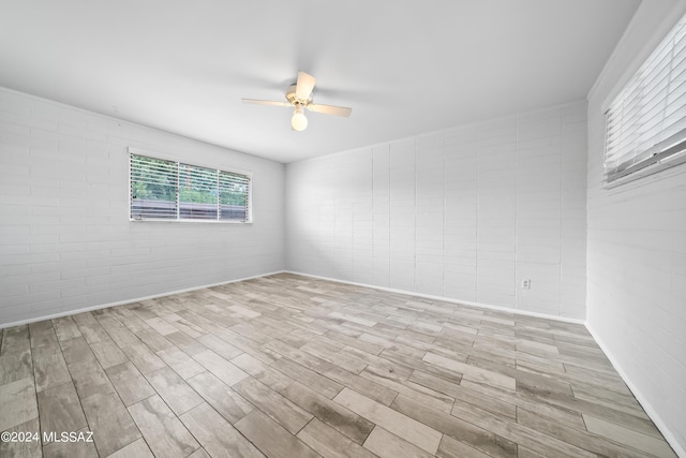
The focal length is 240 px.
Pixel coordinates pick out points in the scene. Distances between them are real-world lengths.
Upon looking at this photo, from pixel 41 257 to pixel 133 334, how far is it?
1633mm

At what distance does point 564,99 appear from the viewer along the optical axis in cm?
276

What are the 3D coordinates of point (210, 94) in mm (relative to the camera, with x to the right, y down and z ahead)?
(-1514, -1533, 2695)

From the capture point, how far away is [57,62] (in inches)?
85.9

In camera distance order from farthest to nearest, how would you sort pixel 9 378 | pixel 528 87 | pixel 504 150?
pixel 504 150, pixel 528 87, pixel 9 378

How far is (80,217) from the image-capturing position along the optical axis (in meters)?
3.05

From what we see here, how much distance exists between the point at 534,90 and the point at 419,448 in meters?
3.44

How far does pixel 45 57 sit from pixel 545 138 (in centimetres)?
530

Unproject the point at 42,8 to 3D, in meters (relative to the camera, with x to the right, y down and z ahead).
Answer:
(-2.06, -1.51, 1.62)

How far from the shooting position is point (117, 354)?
2051 mm

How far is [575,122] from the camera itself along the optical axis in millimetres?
2812

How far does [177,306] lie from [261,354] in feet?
6.49

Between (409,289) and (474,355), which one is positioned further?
(409,289)

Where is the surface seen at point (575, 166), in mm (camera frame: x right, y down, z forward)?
(2772, -743, 2814)

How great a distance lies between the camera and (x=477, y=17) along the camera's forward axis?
168cm

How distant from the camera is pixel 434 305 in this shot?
3.40 m

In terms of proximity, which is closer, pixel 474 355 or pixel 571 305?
pixel 474 355

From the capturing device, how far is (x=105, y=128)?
3.23 m

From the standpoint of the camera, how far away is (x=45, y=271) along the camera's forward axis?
2.81 meters

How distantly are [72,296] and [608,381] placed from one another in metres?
5.51

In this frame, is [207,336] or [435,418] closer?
[435,418]

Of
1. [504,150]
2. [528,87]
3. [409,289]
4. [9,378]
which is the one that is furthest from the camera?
[409,289]

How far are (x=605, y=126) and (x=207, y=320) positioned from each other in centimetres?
464
